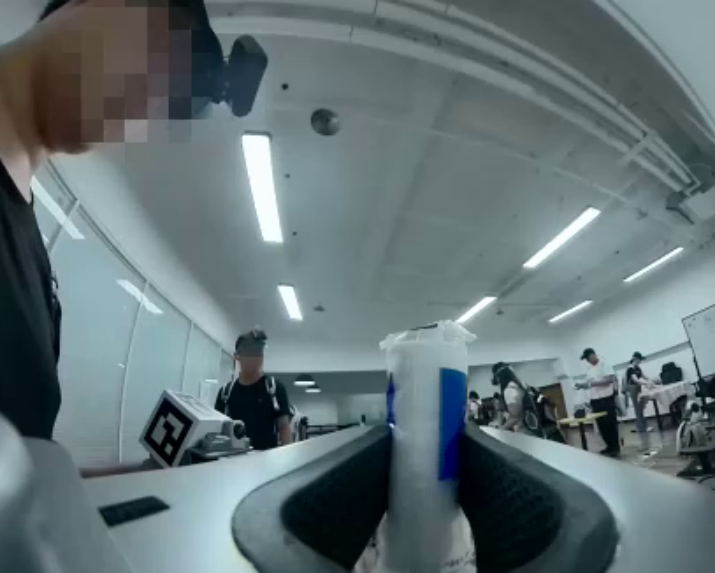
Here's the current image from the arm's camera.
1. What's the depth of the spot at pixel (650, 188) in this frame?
218.9cm.
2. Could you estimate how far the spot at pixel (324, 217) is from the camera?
373.3cm.
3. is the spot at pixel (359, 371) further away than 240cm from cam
Yes.
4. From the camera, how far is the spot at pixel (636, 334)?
380.9cm.
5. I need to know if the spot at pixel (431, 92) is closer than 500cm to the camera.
Yes.
